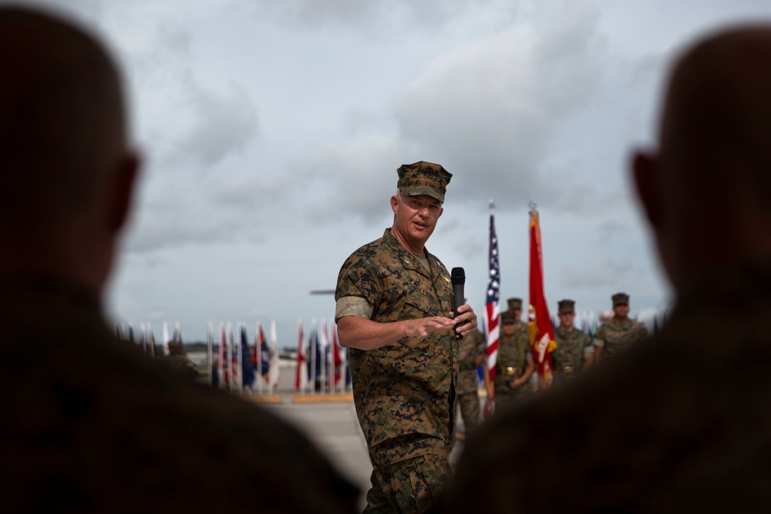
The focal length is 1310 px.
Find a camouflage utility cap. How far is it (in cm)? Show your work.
Position in the image: (423, 179)
Endpoints: (398, 176), (449, 183)
Size in pixels = √((449 - 398)² + (183 - 176)²) = 51 px
Real size ≈ 18.9 cm
Distance = focal length × real size / size in pixels = 1310 × 18.9 / 51 = 485.5 cm
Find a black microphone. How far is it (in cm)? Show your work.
Position in the image: (458, 293)
Endpoints: (458, 267), (458, 338)
Size in pixels = 338 - 267 = 71 px
Real size ≈ 26.1 cm
Distance = focal length × real size / size in pixels = 1310 × 26.1 / 71 = 481.6 cm
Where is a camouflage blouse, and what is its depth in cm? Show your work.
Position in the image: (405, 361)
Endpoints: (388, 229), (412, 432)
Size in pixels = √((412 - 388)² + (432 - 229)²) = 204 px
Real size ≈ 73.3 cm
Distance = focal length × real size / size in pixels = 1310 × 73.3 / 204 = 470.7 cm
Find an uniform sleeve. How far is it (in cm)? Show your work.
Position in the image: (359, 281)
Endpoints: (343, 264), (379, 304)
Size in pixels = √((379 - 343)² + (304 - 264)²) = 54 px
Real size ≈ 19.1 cm
Distance = focal length × real size / size in pixels = 1310 × 19.1 / 54 = 463.4 cm
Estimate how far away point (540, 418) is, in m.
2.54
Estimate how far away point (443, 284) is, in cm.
495.7
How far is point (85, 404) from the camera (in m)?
2.47
